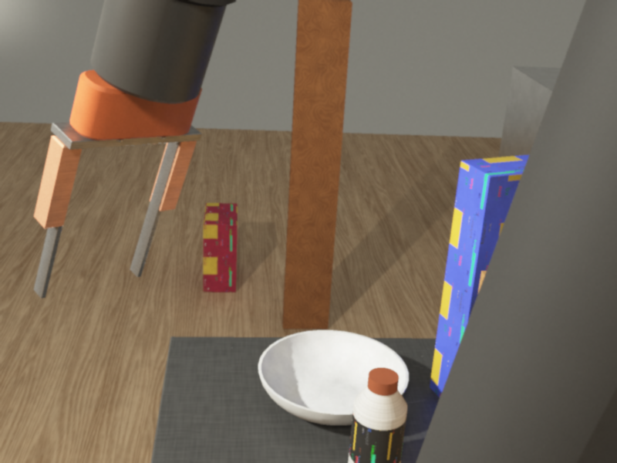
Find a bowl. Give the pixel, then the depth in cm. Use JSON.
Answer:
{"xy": [324, 373], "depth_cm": 94.6}

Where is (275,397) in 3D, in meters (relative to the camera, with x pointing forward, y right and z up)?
(0.837, -0.035, -0.178)

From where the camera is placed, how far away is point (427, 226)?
386.3 cm

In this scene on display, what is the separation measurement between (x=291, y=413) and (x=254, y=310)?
7.053 feet

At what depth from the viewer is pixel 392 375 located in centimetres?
76.1

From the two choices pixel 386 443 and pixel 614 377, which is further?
pixel 386 443

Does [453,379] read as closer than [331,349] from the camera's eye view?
Yes

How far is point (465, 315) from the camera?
2.790 feet

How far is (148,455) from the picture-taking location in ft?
7.178

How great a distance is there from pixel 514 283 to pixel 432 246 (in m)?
3.470

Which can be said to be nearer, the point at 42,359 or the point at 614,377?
the point at 614,377

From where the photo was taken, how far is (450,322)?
88.1 centimetres

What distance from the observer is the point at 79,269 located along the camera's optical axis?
3.219 metres

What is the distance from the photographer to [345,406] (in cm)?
88.8

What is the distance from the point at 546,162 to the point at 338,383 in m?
0.758

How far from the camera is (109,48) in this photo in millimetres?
461

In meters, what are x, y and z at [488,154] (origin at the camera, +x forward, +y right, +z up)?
(5.049, 1.167, 0.497)

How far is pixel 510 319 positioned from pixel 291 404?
25.00 inches
